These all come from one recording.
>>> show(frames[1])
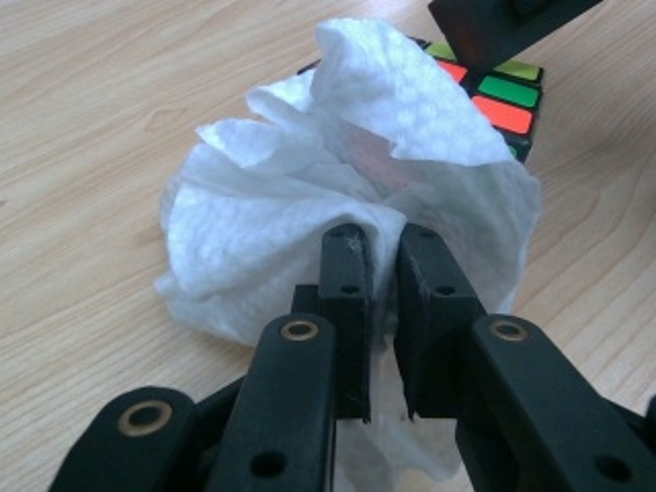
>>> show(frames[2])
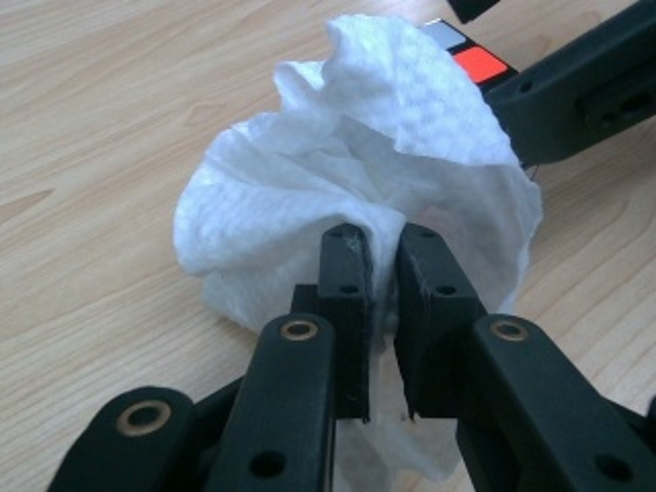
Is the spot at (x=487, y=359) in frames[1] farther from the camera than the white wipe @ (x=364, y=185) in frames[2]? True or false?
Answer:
false
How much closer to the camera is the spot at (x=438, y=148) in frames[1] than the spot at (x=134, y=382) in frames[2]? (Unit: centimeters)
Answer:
4.9
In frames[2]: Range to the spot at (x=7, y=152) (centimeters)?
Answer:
20.0
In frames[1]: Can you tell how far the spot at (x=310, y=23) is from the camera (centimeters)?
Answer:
24.4
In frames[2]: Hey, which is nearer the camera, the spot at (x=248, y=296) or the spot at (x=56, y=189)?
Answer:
spot at (x=248, y=296)
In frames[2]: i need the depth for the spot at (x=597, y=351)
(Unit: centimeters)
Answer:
13.9
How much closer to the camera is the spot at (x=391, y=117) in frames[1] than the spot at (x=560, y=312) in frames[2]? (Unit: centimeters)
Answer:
5.5
